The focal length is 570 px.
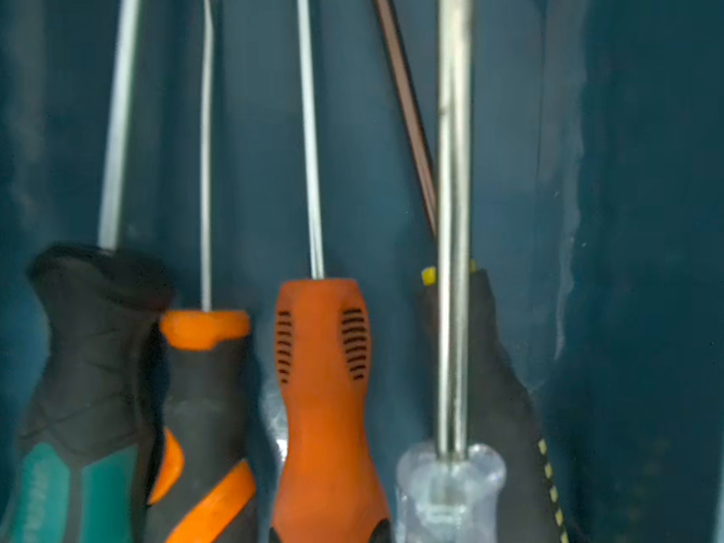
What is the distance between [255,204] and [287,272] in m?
0.02

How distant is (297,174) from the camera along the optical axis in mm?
148

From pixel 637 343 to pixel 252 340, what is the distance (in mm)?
94

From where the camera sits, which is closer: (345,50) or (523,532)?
(523,532)

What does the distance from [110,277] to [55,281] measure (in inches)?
0.44

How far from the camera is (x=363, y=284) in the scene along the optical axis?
14.8 centimetres

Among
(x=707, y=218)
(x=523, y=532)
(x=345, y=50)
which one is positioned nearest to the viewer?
(x=707, y=218)

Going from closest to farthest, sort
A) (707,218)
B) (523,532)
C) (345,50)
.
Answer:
(707,218)
(523,532)
(345,50)

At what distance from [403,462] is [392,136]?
8.4 cm

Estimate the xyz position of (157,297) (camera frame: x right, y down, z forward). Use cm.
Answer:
(-4.5, 0.6, 13.7)

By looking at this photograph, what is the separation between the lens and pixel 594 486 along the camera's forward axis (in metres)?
0.13

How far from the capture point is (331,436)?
0.13 m

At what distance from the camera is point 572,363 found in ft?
0.47

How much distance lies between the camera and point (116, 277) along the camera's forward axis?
0.434 feet

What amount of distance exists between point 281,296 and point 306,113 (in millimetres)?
43

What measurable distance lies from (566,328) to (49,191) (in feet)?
0.43

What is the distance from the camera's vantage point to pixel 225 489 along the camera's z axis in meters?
0.14

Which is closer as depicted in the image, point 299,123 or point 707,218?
point 707,218

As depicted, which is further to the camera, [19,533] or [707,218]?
[19,533]

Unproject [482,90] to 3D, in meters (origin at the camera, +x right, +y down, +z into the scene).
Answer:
(0.031, -0.042, 0.143)

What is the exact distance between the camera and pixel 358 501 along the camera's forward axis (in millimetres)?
130

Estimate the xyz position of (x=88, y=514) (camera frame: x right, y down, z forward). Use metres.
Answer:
(-0.059, 0.050, 0.131)

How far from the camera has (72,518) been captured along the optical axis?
0.425ft
